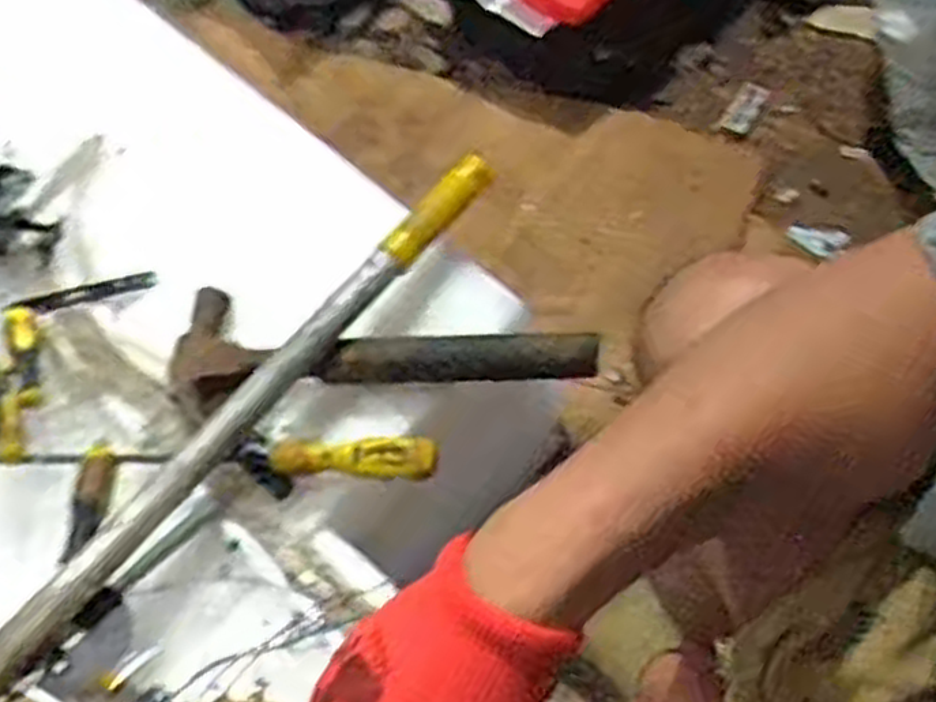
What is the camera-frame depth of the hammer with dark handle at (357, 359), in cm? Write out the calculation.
Edges: (171, 351), (600, 348)
Actual size across the view ≈ 30.3 cm
Size in pixels = √((600 − 171)² + (351 − 348)²) = 429 px
Focal length ≈ 980 px
Distance = focal length × actual size / size in pixels = 980 × 30.3 / 429 = 69.2 cm
